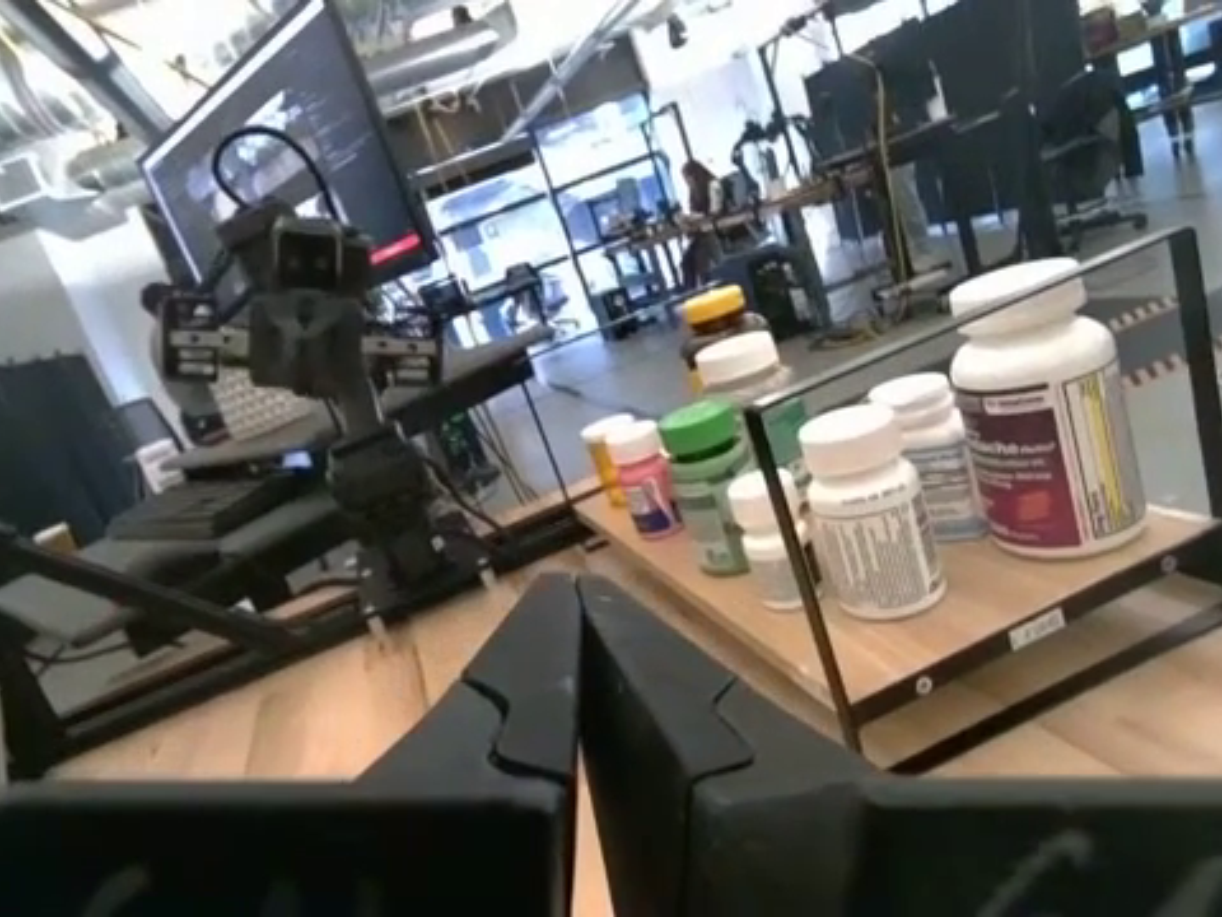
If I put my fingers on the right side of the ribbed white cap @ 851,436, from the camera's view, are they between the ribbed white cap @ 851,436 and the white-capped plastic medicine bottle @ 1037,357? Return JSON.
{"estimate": "yes"}
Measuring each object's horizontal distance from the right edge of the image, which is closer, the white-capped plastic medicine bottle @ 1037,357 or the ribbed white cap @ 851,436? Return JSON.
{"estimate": "the white-capped plastic medicine bottle"}
